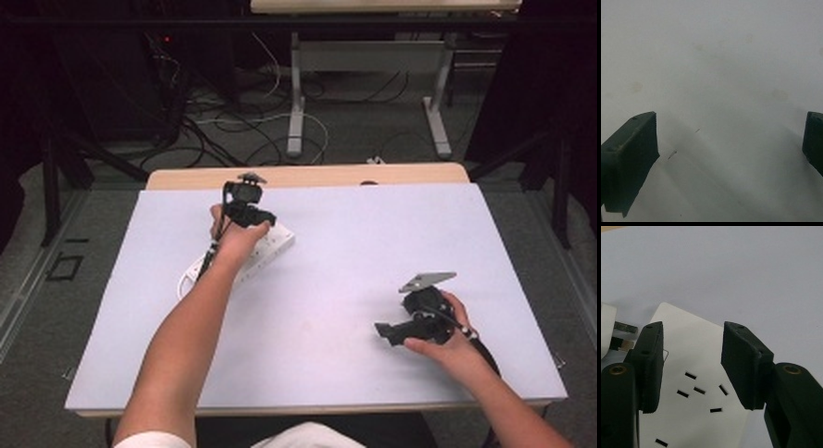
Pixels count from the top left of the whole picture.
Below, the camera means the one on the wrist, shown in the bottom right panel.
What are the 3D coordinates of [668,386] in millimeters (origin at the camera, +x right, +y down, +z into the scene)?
(-29, 32, 127)

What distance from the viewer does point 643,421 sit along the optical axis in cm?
11.7

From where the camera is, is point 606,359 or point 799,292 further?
point 799,292

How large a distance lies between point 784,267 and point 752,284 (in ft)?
0.136

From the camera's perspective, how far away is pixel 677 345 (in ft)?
0.451

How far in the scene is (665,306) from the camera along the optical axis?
0.477 ft

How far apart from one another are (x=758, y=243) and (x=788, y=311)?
0.257 feet

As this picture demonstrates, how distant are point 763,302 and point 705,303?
54mm

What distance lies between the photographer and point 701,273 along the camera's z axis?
19.0cm

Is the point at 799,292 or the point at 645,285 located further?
the point at 799,292

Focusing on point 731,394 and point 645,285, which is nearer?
point 731,394

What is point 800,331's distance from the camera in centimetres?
19.0

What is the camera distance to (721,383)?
0.445 feet

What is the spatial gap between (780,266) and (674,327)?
5.24 inches

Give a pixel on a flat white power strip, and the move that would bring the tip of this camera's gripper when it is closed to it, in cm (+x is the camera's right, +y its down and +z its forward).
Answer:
(701, 379), offset (0.1, 2.6, 2.2)

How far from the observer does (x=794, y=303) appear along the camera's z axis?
0.654ft

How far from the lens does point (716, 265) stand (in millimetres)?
196

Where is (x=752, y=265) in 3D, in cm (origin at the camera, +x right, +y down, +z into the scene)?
(3.9, -7.0, 20.5)
